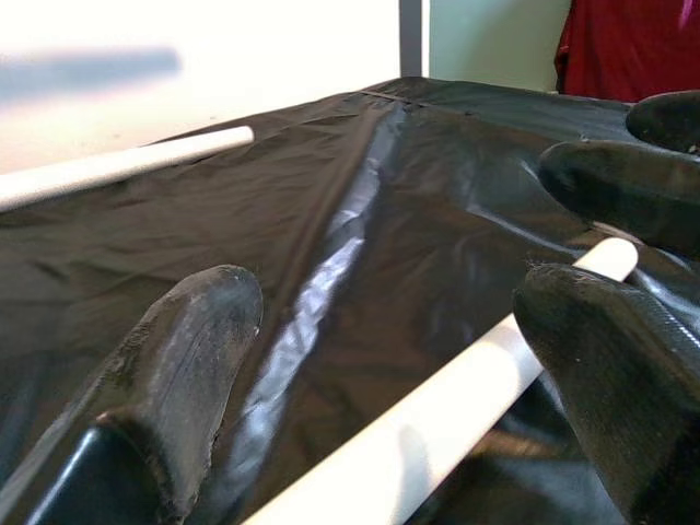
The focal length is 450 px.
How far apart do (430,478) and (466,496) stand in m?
0.03

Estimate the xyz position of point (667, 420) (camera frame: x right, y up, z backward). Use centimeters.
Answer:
(4.3, -2.1, -6.1)

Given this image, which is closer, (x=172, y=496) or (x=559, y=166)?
(x=172, y=496)

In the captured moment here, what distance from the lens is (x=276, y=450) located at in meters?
0.19

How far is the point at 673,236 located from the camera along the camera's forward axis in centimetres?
11.9

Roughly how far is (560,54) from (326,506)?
130.3cm

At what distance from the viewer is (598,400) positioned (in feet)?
0.25

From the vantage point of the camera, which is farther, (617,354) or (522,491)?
(522,491)

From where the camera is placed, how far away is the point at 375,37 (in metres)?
0.87

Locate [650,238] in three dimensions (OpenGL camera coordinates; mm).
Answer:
(81, 7, -123)

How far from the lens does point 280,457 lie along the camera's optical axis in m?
0.19

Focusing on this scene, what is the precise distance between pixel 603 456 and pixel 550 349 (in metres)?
0.02

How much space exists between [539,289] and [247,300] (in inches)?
2.37

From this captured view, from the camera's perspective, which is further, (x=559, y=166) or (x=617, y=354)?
(x=559, y=166)

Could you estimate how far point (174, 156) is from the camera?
511 millimetres

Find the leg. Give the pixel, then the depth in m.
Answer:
[438,427], 0.160 m

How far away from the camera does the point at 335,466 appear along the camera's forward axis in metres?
0.14

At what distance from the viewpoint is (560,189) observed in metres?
0.14
